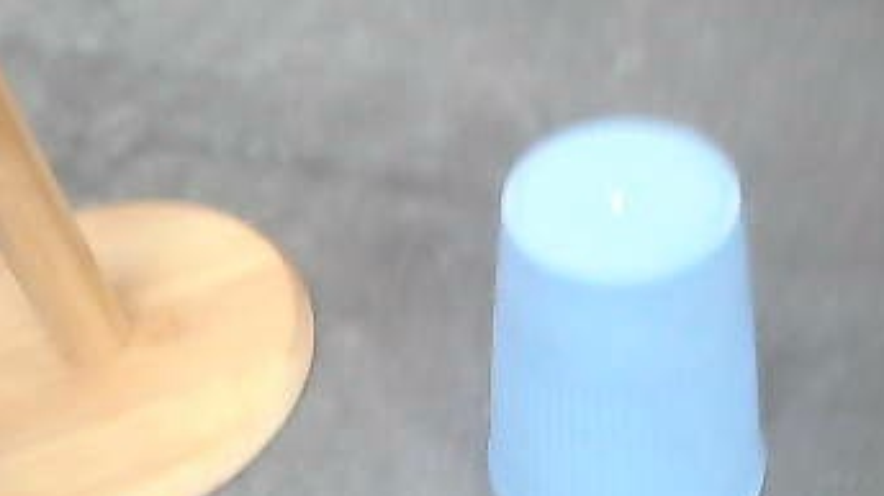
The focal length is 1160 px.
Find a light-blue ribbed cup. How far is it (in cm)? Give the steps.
Pixel: (625, 456)
Edge pixels: (494, 345), (754, 345)
Size in the image = 754 - 494 = 260 px
True size ≈ 6.6 cm
Depth = focal length · true size / size in the image = 1160 · 6.6 / 260 = 29.4 cm
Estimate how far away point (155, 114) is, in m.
0.504
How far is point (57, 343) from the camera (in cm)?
38.5
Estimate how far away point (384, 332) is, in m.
0.404
